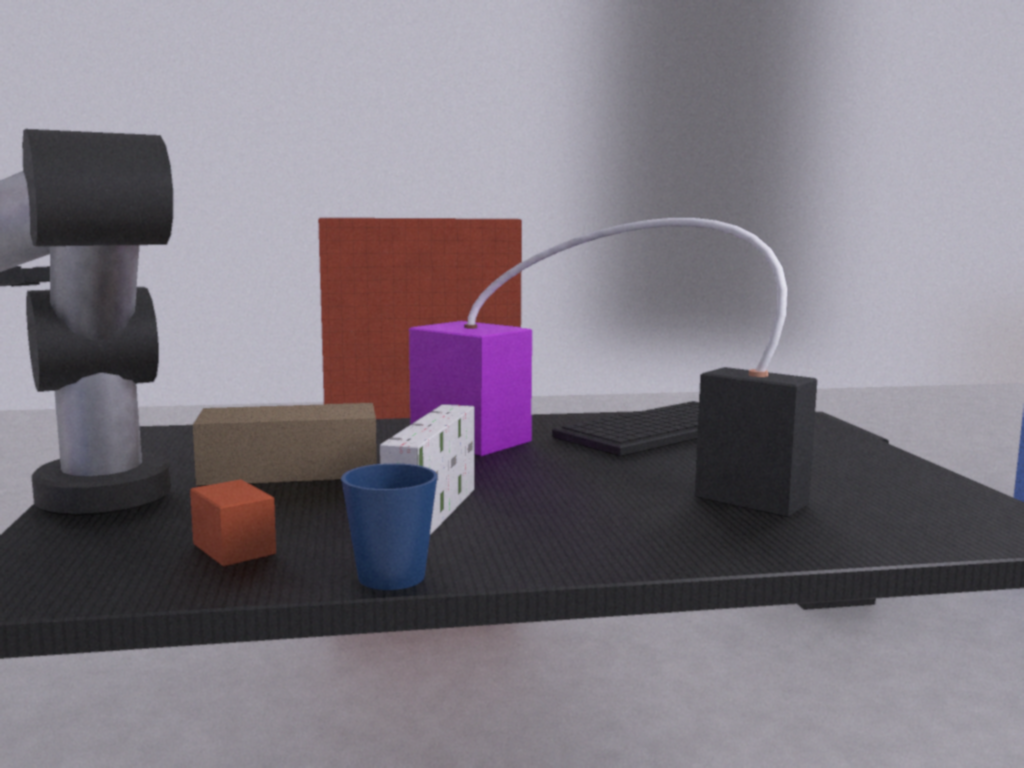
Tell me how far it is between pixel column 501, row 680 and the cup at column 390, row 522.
About 63.1 in.
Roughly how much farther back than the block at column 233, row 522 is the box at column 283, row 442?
About 9.7 in.
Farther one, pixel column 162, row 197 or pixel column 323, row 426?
pixel column 323, row 426
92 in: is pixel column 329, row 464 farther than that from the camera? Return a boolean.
false
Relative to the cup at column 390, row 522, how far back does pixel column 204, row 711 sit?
52.6 in farther.
